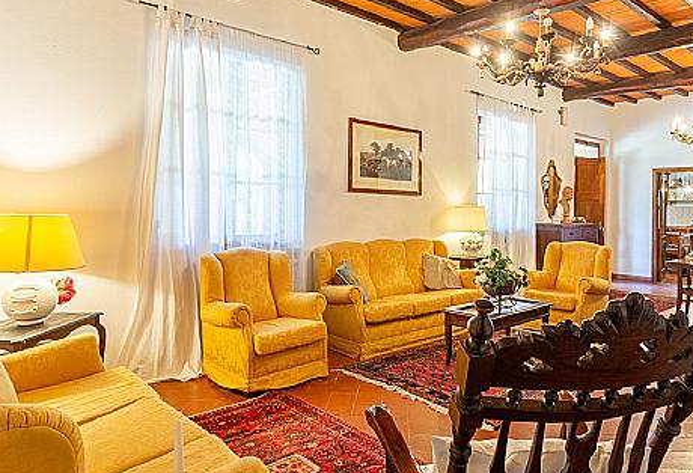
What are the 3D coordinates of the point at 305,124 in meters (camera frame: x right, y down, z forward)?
(-0.38, -1.06, 5.15)

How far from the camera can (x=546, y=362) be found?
104 cm

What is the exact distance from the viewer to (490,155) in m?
7.15

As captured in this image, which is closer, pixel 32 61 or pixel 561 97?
pixel 32 61

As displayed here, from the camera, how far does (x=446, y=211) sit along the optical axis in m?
6.53

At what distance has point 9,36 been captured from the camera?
3622 mm

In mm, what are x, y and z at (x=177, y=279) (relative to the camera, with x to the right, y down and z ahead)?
(-1274, 318, 4348)

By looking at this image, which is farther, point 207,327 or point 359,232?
point 359,232

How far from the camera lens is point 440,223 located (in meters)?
6.53

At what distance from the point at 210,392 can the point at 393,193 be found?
2.93 metres

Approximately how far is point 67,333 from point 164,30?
228 cm

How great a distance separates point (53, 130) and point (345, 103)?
266 cm

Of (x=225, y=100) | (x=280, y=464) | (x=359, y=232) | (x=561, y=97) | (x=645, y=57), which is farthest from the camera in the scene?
(x=561, y=97)

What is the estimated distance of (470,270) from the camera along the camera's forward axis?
5.95m

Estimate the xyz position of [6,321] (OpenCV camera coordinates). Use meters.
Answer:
(-1.97, 0.49, 3.45)

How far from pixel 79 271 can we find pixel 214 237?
983 millimetres

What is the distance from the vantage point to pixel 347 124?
5.56 meters

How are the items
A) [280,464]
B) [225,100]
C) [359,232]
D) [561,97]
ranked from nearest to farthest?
[280,464] → [225,100] → [359,232] → [561,97]

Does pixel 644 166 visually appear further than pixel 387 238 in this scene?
Yes

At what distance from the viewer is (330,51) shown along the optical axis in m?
5.37

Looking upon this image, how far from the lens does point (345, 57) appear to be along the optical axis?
5510mm

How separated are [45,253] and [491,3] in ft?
14.1

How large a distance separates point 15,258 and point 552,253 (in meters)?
5.00
